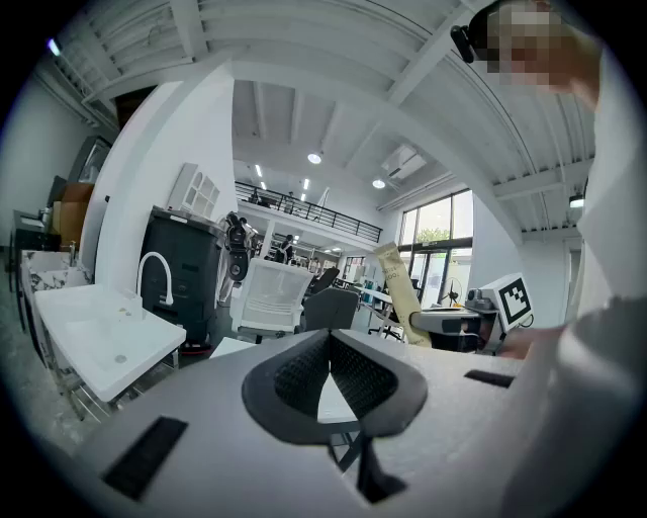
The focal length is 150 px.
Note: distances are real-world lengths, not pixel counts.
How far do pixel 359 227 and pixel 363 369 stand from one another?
7.134 meters

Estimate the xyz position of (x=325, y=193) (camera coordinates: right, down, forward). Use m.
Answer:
(-0.040, -2.735, 6.321)

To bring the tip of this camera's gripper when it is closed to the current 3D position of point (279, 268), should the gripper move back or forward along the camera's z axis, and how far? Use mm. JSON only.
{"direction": "forward", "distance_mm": 843}

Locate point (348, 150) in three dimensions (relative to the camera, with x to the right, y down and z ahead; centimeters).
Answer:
(80.2, -383.9, 481.4)

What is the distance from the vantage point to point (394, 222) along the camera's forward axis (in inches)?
253.27

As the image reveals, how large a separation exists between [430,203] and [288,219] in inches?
218.33

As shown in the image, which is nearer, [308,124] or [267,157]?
[308,124]

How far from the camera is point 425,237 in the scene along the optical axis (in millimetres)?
4954

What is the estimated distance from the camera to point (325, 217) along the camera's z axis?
6.505m

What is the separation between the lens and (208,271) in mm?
975

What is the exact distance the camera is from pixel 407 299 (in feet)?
0.742

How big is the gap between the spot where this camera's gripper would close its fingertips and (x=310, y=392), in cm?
4.9

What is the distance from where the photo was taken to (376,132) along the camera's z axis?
378.2 centimetres

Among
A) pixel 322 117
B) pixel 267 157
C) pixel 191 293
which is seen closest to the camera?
pixel 191 293

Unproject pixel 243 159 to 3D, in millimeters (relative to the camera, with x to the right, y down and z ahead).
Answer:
(-3235, -3818, 4948)

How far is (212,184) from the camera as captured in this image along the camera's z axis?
7.354 ft

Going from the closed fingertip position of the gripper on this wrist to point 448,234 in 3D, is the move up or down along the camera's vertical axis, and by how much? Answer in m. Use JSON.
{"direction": "up", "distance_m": 0.768}

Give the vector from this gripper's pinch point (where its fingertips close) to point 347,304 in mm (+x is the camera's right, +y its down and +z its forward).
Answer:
(153, 304, 1012)

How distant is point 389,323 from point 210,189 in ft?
11.976

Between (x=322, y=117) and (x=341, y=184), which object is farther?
(x=341, y=184)

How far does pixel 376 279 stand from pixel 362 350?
6683 millimetres

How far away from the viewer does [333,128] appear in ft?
13.238

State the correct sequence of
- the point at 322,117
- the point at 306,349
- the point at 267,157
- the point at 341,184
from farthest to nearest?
the point at 341,184
the point at 267,157
the point at 322,117
the point at 306,349

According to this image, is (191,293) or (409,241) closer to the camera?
(191,293)

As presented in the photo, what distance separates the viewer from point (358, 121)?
142.52 inches

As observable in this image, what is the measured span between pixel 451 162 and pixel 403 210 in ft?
17.651

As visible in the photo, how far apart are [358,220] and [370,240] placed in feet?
3.688
